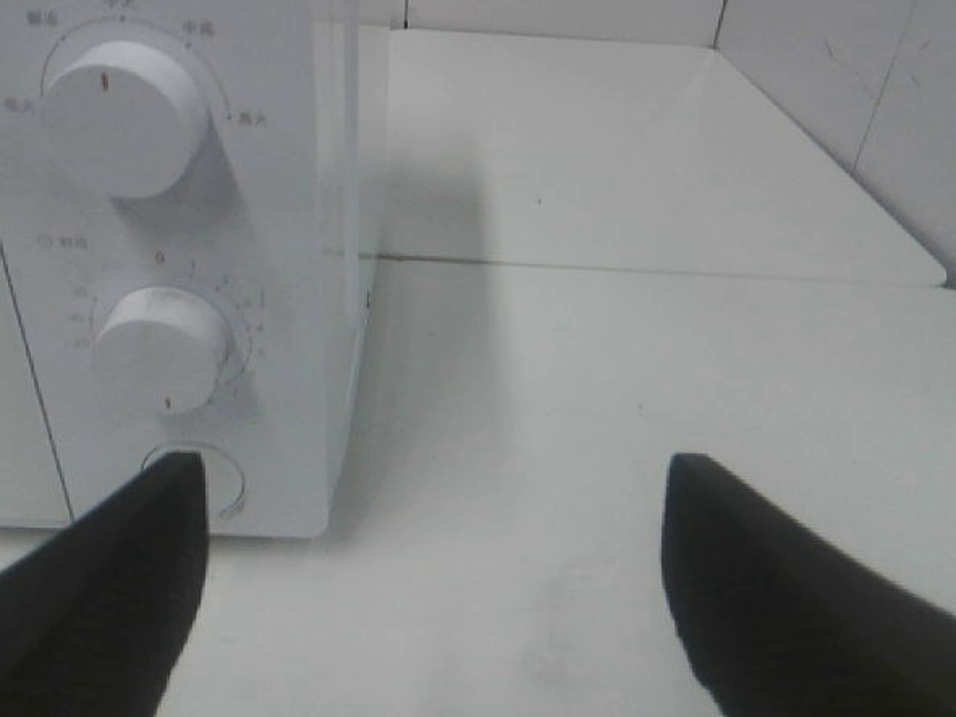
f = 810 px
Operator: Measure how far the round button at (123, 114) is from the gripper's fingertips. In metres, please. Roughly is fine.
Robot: 0.13
